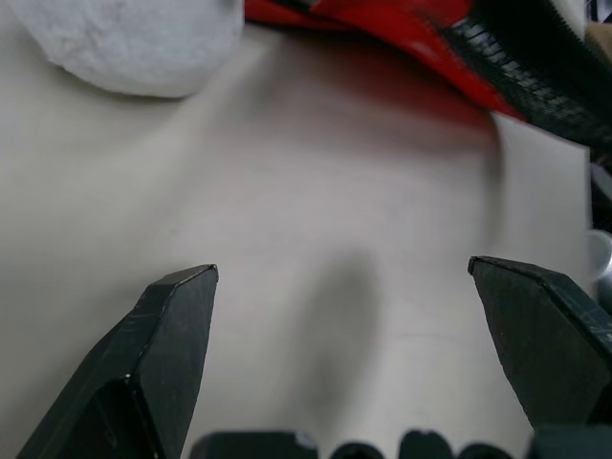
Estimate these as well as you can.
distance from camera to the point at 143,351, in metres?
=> about 0.061m
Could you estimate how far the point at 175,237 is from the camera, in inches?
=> about 5.0in
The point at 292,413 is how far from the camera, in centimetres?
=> about 11.0cm
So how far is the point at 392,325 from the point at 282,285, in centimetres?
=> about 4.1cm
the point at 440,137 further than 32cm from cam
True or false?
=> false
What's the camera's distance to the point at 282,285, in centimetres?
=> about 12.8cm
